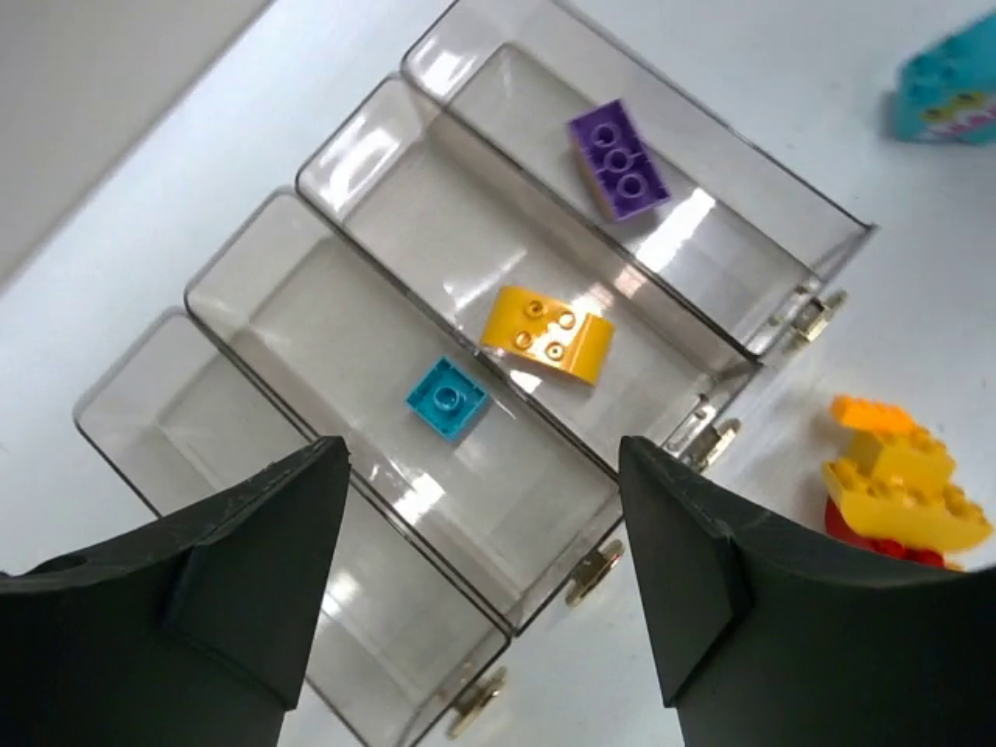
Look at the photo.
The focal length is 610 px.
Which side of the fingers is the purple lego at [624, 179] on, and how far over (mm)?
right by 70
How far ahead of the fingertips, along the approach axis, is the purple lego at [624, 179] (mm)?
200
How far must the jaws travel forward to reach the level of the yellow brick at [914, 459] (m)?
0.059
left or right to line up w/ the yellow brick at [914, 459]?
right
